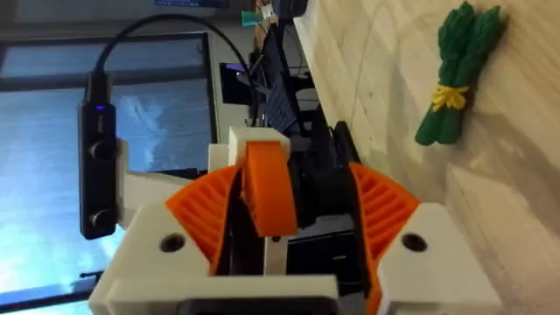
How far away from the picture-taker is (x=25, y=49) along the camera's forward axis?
2.205 metres

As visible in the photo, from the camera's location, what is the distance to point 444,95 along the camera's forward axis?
22.3cm

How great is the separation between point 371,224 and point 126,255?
0.101 meters

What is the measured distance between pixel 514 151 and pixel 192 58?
2572 millimetres

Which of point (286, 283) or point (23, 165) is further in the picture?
point (23, 165)

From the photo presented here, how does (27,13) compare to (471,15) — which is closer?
(471,15)

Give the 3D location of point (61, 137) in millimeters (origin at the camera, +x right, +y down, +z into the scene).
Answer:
(-1366, -94, 1965)

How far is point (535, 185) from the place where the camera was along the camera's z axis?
188 millimetres

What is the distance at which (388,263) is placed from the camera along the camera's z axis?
0.122m

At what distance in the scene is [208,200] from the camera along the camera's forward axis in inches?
5.35

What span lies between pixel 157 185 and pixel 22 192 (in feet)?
6.717

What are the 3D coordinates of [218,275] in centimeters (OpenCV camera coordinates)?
(-2.2, 4.0, 10.5)

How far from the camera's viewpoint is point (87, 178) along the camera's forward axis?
26.4 centimetres

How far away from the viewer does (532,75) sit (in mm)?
183

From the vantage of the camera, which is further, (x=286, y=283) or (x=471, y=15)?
(x=471, y=15)

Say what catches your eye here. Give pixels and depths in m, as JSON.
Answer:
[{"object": "green bundled vegetable", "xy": [455, 73], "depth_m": 0.216}]

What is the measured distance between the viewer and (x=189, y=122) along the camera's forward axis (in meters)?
2.259

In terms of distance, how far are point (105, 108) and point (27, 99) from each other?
2343mm
